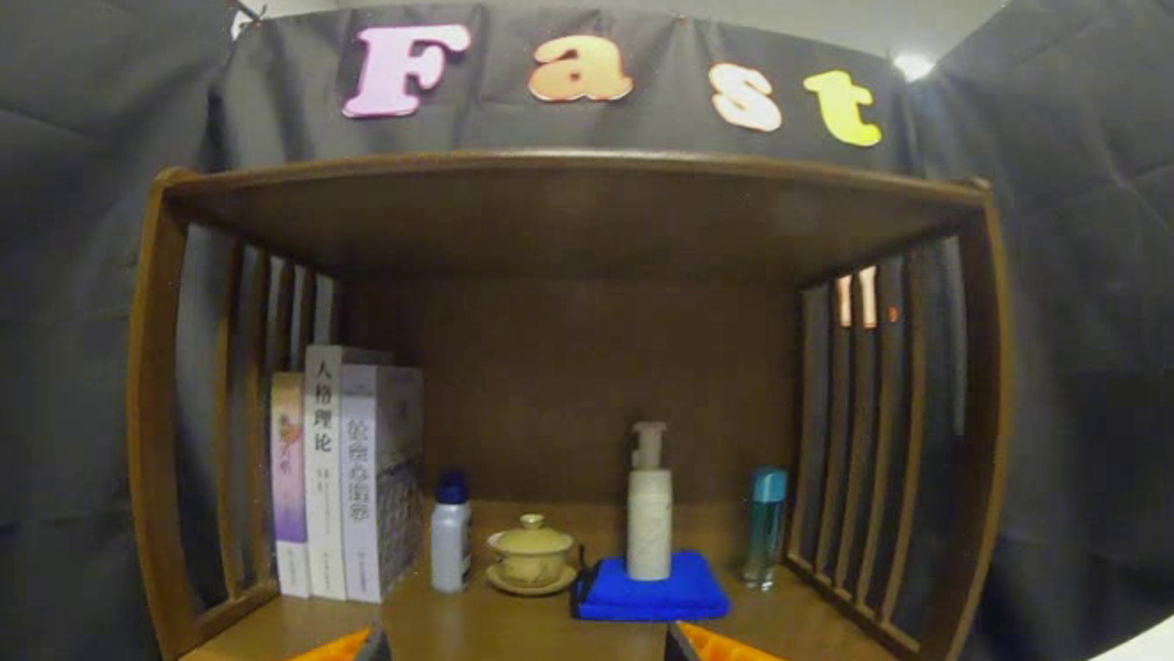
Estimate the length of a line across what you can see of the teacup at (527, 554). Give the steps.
True span ≈ 8.0 cm
Edge pixels: (489, 554), (576, 554)
Span in pixels = 576 - 489 = 87 px
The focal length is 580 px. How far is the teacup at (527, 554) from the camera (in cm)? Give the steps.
Depth = focal length · true span / span in pixels = 580 · 8.0 / 87 = 53.3 cm
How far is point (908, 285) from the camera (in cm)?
36.5
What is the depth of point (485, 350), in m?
0.634
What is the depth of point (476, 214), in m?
0.379
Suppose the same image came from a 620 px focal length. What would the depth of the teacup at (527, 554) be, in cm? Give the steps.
Depth = focal length · true span / span in pixels = 620 · 8.0 / 87 = 57.0 cm
